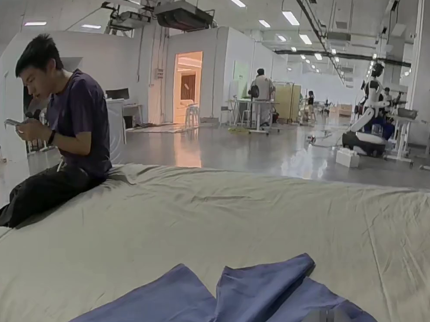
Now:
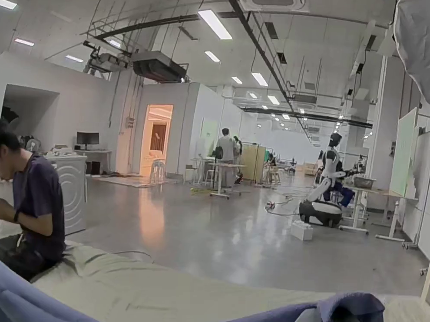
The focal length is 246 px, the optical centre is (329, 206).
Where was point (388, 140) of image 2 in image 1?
[428, 75]
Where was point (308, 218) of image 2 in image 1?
[352, 148]
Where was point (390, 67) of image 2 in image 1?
[428, 1]
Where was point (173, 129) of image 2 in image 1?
[204, 75]
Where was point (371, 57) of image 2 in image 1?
out of view
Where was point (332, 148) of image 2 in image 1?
[374, 78]
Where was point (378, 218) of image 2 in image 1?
[420, 153]
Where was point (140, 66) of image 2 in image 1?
[165, 17]
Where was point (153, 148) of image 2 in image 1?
[184, 98]
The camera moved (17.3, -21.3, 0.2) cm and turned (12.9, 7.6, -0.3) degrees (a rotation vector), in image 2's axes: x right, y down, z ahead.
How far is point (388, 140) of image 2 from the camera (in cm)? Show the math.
In image 1: (428, 75)
Lens distortion: too large to triangulate
Depth: about 569.6 cm
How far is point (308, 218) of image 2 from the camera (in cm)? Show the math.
In image 1: (352, 148)
Lens distortion: small
Without the rotation = (352, 148) rotated by (-12.9, -7.6, 0.3) degrees = (319, 205)
Disparity in y = 205 - 218 = -13 px
Pixels from centre = 205 - 206 = -1 px
Depth = (focal length * move down - pixels from centre * move ahead) / disparity = (246 * (-21.3) - (-1) * 0.2) / (-13) = (-5239.8 - (-0.2)) / (-13) = -5239.6 / (-13) = 403.0 cm
